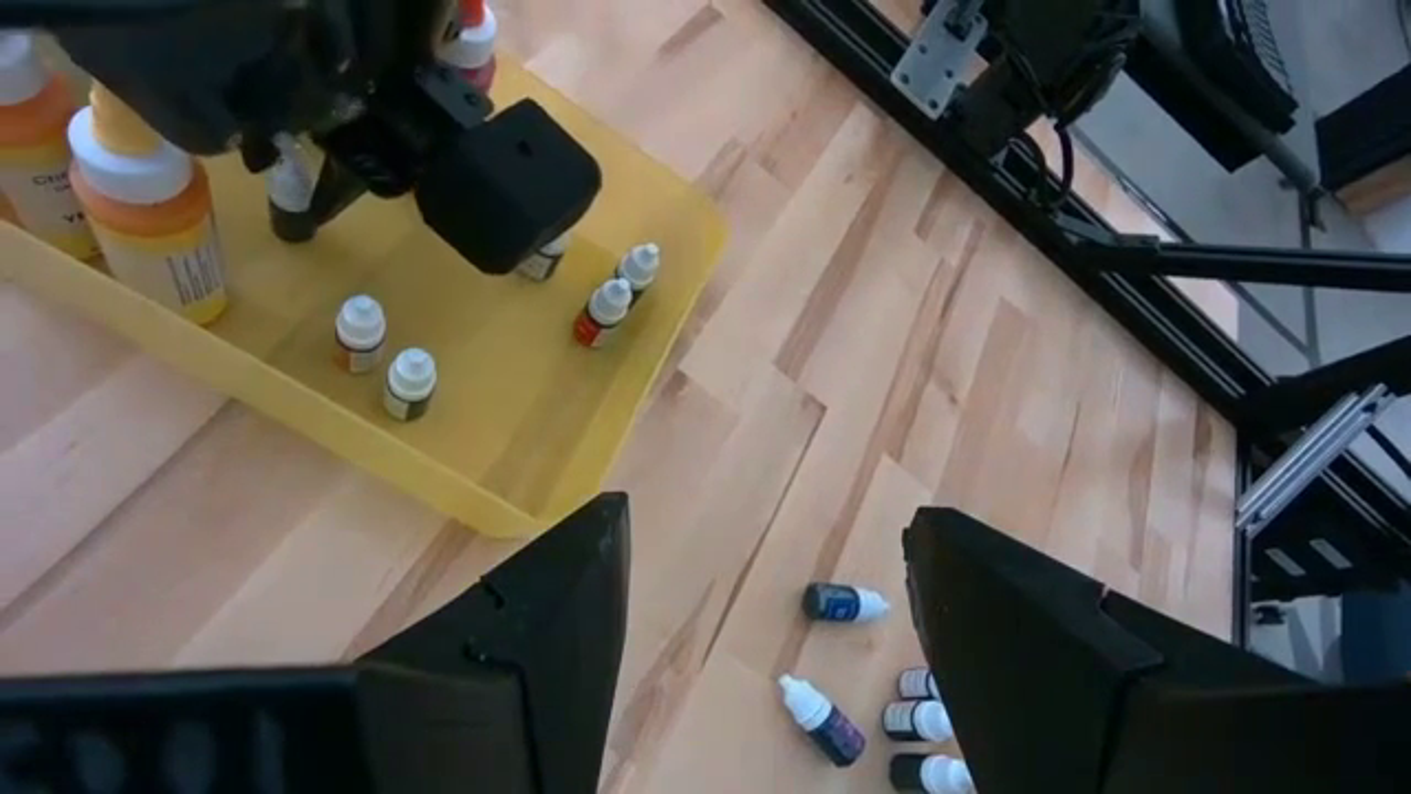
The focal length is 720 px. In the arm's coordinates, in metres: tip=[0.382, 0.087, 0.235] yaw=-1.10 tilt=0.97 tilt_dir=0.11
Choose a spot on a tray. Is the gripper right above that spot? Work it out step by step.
Tray: pixel (561, 420)
Where the gripper would land: (480, 707)
Gap right in the image ≈ 0.015 m
Gap up in the image ≈ 0.128 m
Image right, in the arm's axes = (cos(yaw), sin(yaw)) = (cos(-1.10), sin(-1.10)) = (0.454, -0.891)
Image up, in the arm's axes = (-sin(yaw), cos(yaw)) = (0.891, 0.454)
Move = gap right * image right + gap up * image up = 0.015 * (0.454, -0.891) + 0.128 * (0.891, 0.454) = (0.121, 0.045) m
Goal = tip + move = (0.382, 0.087) + (0.121, 0.045) = (0.503, 0.132) m
Length of the move = sqrt(0.121^2 + 0.045^2) = 0.129 m
Lined up (within 0.02 m)? 0.129 >= 0.02, so no
